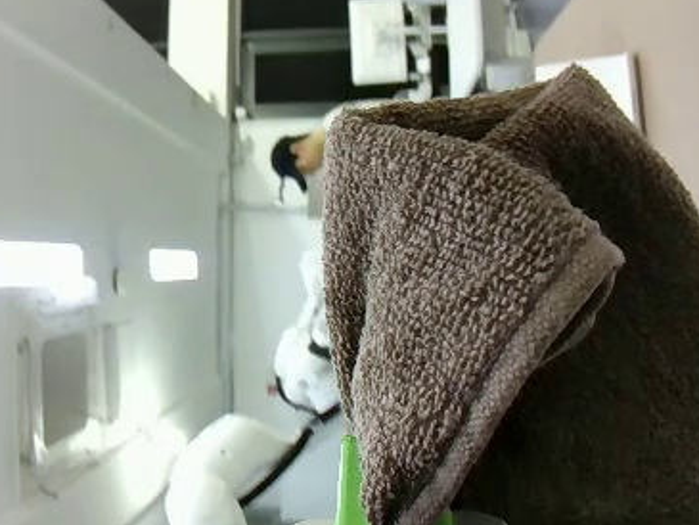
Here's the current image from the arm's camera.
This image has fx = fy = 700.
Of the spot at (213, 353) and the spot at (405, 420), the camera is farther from the spot at (213, 353).
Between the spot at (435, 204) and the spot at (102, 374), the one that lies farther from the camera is the spot at (102, 374).
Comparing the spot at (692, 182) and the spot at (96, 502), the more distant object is the spot at (96, 502).
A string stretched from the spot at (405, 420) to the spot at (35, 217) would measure 3.11 m.
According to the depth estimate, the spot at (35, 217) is 2.88 m from the camera.
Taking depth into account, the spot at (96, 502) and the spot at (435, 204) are 3.74 m apart.
